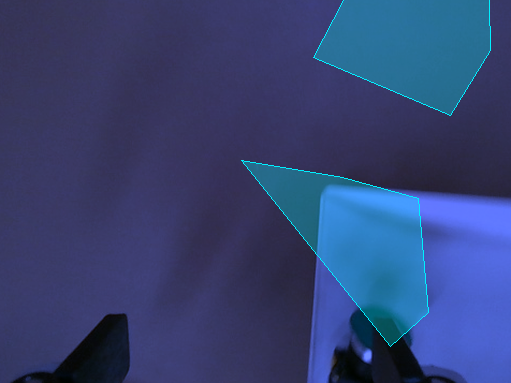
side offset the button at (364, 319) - Right by 0.06 metres.
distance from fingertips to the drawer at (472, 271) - 0.15 metres.
